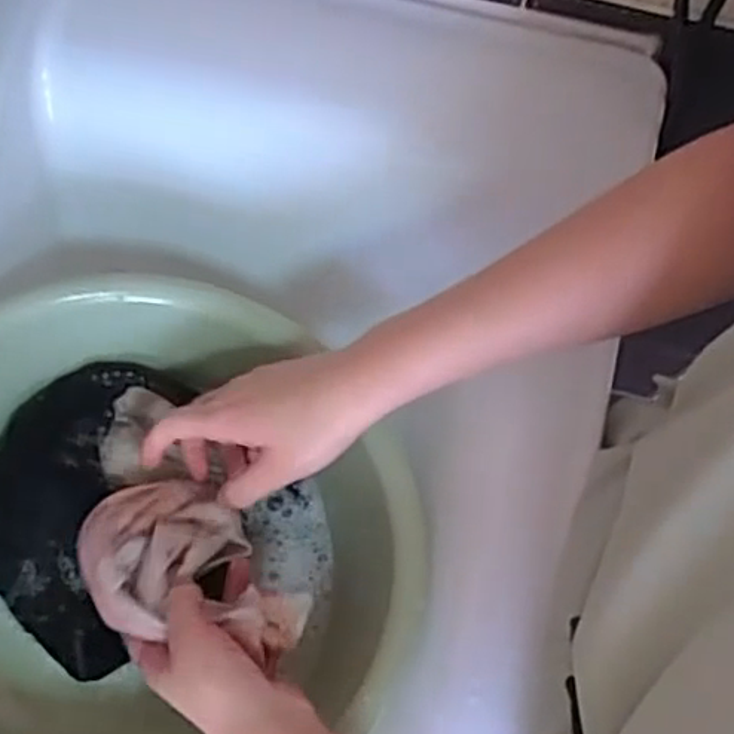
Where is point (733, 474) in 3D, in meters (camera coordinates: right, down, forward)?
(0.119, 0.036, 0.305)

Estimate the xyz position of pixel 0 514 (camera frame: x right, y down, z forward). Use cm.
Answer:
(-21.6, 8.7, 52.2)

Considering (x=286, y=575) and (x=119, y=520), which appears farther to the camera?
(x=286, y=575)

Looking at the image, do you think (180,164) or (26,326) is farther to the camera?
(180,164)

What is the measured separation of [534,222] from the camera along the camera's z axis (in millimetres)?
567

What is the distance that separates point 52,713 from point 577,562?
1.045 ft

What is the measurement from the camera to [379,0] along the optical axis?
1.927ft

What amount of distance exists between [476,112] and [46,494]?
340 millimetres

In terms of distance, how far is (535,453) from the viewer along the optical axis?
515 millimetres

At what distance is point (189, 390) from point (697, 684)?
361 millimetres

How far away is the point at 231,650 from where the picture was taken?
0.417 metres

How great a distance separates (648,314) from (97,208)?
35.4 cm

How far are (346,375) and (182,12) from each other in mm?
269

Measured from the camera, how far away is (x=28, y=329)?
0.521 meters

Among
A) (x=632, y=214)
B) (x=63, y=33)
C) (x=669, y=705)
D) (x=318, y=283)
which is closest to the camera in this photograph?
(x=669, y=705)

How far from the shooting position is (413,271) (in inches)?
23.20

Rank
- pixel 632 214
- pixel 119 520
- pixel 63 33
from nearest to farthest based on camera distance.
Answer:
pixel 632 214
pixel 119 520
pixel 63 33

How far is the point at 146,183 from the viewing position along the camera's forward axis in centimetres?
59.5

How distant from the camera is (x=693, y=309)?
0.438m

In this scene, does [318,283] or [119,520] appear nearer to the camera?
[119,520]

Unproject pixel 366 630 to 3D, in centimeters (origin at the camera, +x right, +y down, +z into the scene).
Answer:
(-0.1, 14.5, 49.1)

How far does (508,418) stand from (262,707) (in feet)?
0.694

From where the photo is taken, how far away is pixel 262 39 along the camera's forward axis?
0.577 meters
